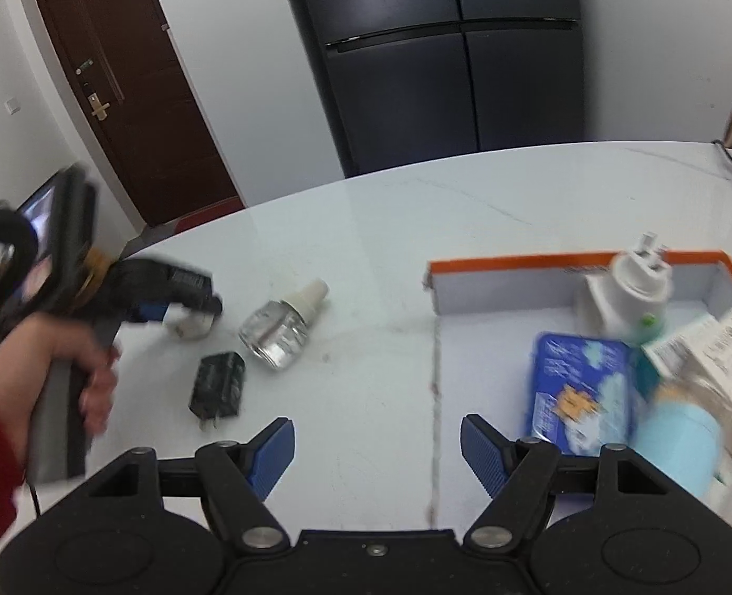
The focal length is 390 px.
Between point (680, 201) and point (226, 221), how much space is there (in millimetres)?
534

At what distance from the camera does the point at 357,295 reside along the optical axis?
0.314m

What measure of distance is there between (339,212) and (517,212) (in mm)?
183

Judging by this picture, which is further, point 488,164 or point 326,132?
point 326,132

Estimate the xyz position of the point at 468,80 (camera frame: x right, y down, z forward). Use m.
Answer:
(0.301, -0.664, 1.031)

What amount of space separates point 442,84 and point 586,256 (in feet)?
3.363

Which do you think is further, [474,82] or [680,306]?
[474,82]

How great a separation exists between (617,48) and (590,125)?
1.171ft

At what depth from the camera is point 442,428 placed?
0.707 feet

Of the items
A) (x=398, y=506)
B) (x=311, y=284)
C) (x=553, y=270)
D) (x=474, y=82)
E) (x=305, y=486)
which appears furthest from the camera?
(x=474, y=82)

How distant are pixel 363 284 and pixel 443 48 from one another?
98.7 cm

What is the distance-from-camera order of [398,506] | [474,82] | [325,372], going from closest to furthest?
[398,506] → [325,372] → [474,82]

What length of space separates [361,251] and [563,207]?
0.656 feet

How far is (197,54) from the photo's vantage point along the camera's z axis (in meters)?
0.891

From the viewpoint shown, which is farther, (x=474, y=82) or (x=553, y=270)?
(x=474, y=82)

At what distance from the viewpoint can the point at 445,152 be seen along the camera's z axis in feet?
3.949

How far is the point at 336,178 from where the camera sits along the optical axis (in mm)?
1231

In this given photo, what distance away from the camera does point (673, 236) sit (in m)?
0.281

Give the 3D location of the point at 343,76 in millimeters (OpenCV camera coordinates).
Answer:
(-70, -646, 1016)

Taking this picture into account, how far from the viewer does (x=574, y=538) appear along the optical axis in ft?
0.157

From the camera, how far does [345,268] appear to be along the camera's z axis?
0.344 m

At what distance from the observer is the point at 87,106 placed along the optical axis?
1643 millimetres

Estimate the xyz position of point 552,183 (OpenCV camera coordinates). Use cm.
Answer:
(19.5, -12.4, 37.0)
